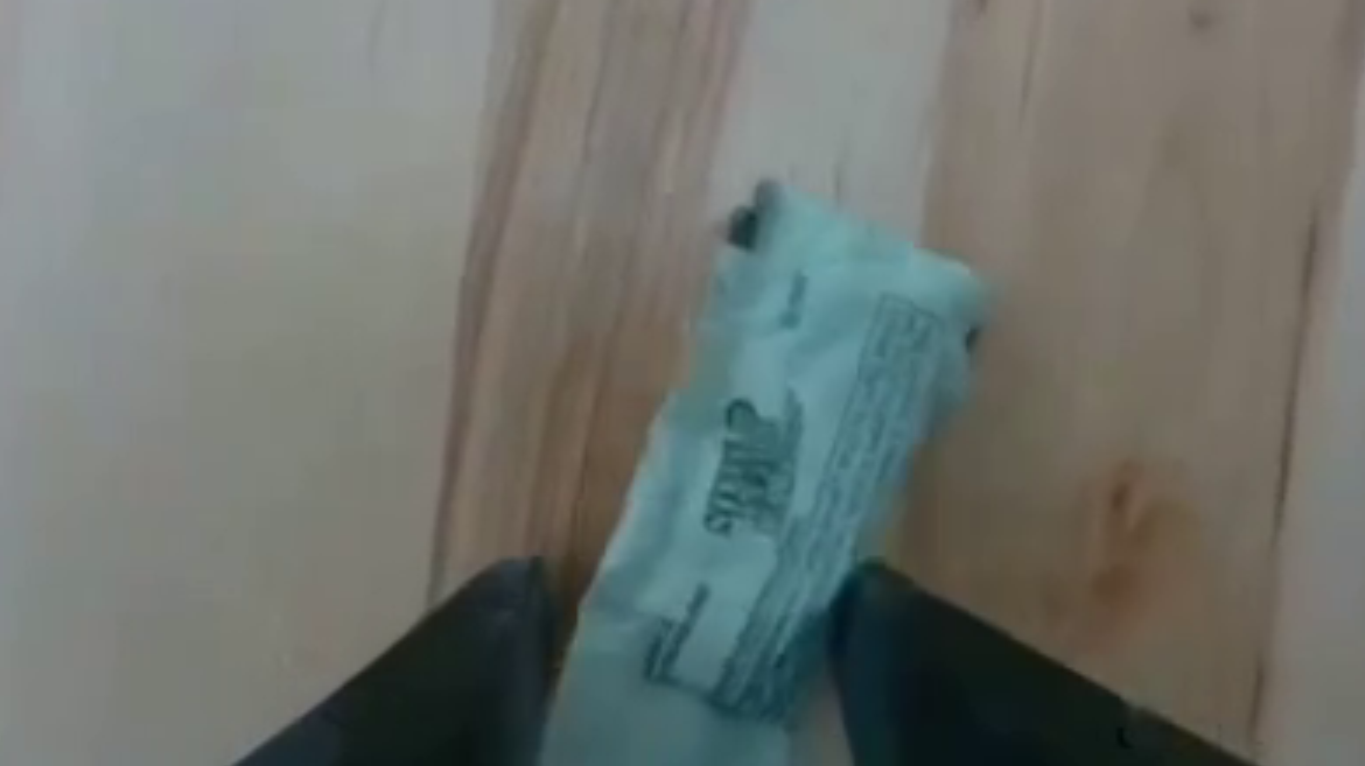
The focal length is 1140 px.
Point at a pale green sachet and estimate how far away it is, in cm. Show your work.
Pixel: (838, 327)
Edges: (638, 469), (863, 557)
Span in the image = √((863 − 638)² + (557 − 469)²) = 242 px
Actual span ≈ 1.8 cm
Depth = focal length × actual span / span in the image = 1140 × 1.8 / 242 = 8.5 cm
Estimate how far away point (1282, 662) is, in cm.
8.8
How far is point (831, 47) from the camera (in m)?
0.084
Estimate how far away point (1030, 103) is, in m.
0.085
